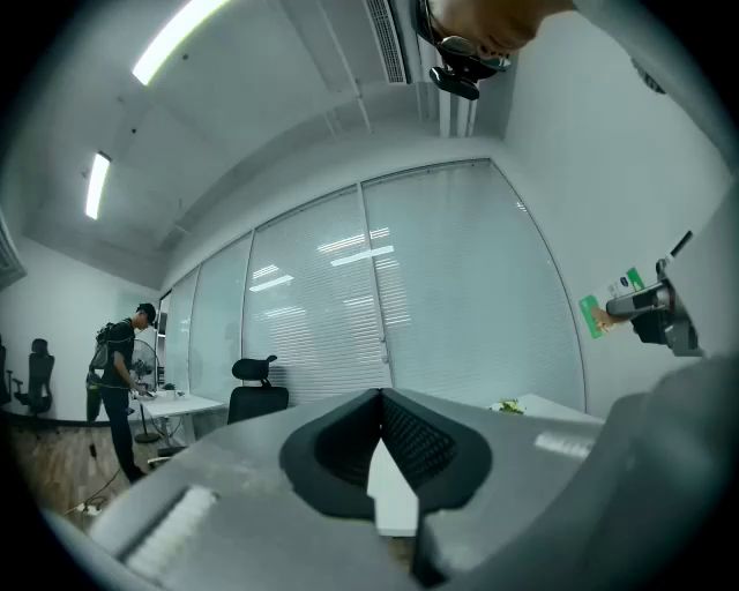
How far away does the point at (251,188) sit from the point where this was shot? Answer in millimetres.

Roughly 1643 millimetres from the viewpoint.

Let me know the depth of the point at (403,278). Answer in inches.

36.7 inches from the camera.

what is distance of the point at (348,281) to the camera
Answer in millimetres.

The depth is 1011 millimetres.

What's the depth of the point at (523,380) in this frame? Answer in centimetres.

I'd say 63.8 centimetres.

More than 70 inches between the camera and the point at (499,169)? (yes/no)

no

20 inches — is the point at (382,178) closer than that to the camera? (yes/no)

no

